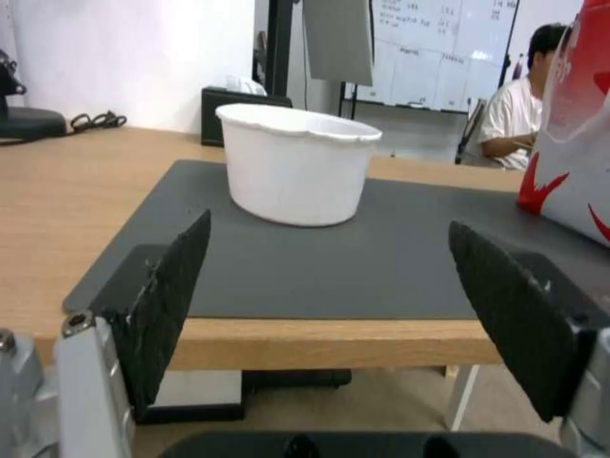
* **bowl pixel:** [299, 165]
